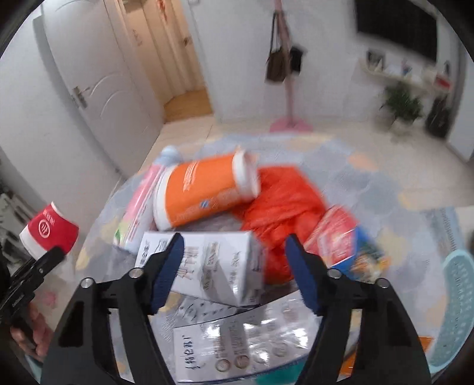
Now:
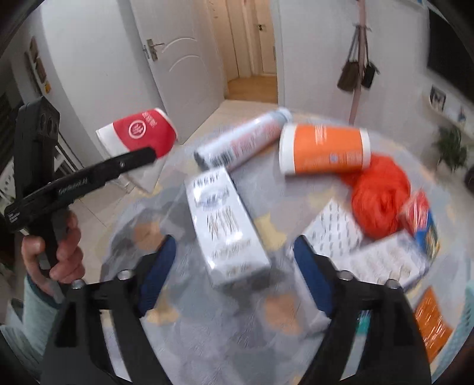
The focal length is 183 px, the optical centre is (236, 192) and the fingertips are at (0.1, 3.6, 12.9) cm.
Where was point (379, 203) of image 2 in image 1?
[270, 245]
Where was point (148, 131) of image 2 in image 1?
[51, 229]
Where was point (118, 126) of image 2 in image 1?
[31, 227]
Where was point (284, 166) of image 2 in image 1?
[160, 226]
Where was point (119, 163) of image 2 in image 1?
[39, 270]
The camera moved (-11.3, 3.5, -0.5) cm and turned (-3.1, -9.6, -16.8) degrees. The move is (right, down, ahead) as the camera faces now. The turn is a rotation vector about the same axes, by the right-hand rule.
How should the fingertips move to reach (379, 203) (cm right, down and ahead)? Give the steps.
Same point in image 1: (270, 245)
Lens distortion: too large to triangulate
Depth by eye: about 15.1 cm
Right of the camera: about 15.3 cm
Down from the camera: about 1.2 cm
Offset = (right, down, depth) - fingertips = (15.3, 1.2, 15.1) - (0.1, 3.6, 12.9) = (15.2, -2.4, 2.2) cm
If I closed now, would that point be between the fingertips? no
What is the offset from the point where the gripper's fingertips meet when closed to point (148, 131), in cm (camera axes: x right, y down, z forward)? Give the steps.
Same point in image 1: (51, 229)
Lens distortion: too large to triangulate
Depth by eye: about 16.8 cm
Right of the camera: about -9.2 cm
Down from the camera: about -6.4 cm
Offset = (right, down, depth) - fingertips = (-9.2, -6.4, 16.8) - (0.1, 3.6, 12.9) = (-9.3, -10.0, 3.9) cm
If I closed now, would that point be between the fingertips? no
